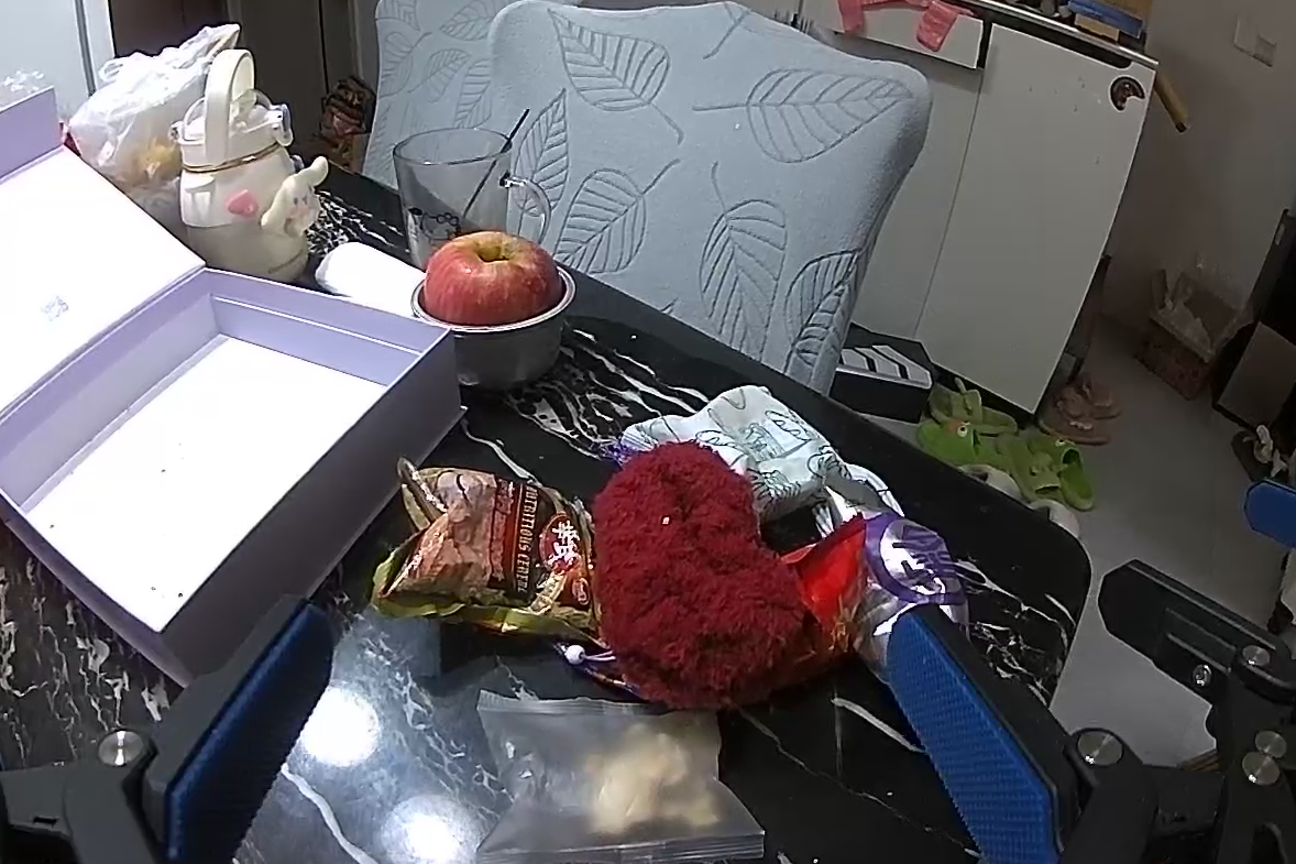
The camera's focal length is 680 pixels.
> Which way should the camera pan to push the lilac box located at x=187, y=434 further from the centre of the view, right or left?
Right.
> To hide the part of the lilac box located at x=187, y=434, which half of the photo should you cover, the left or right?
Left.
